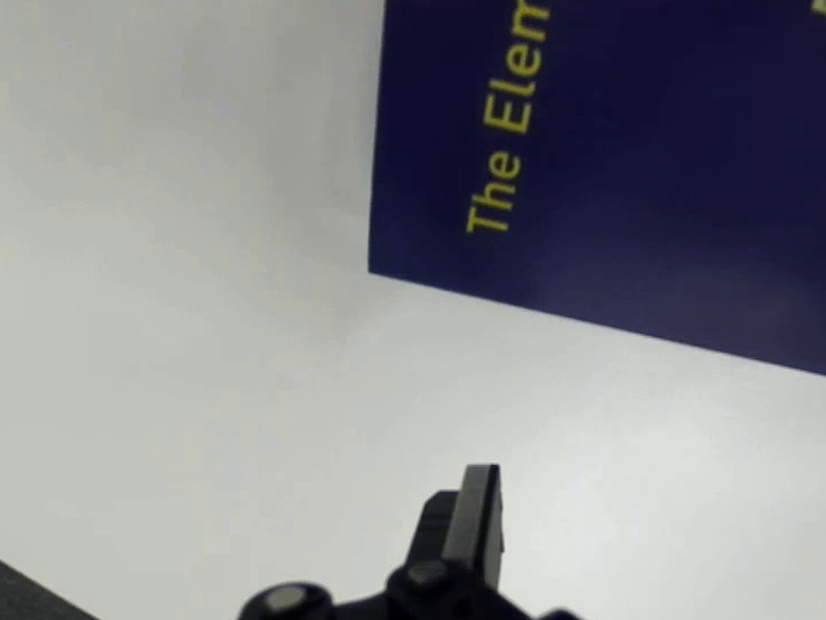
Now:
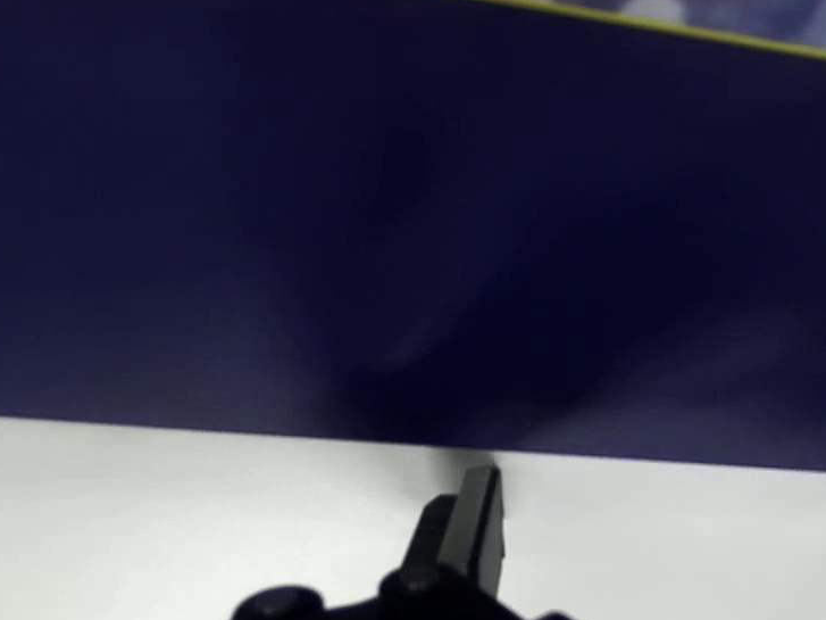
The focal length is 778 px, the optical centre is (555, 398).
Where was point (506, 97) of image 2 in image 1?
out of view
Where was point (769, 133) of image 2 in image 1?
out of view
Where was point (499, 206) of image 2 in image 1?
out of view
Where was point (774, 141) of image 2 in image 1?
out of view
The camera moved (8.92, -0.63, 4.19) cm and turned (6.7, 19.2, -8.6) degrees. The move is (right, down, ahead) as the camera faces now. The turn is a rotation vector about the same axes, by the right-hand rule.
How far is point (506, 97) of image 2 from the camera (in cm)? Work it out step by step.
Same point in image 1: out of view, so can't triangulate
Depth by eye ~ 9.9 cm
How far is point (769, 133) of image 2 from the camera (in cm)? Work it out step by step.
Same point in image 1: out of view, so can't triangulate
Depth by eye ~ 10.4 cm
